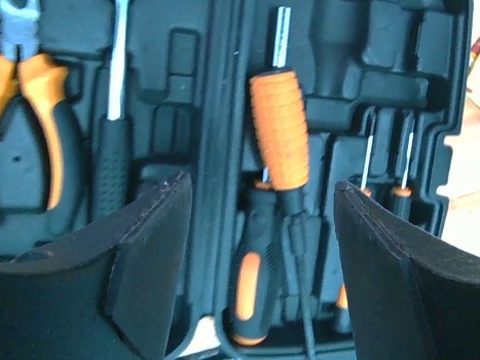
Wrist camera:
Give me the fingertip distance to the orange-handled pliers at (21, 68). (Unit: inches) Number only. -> 5.3
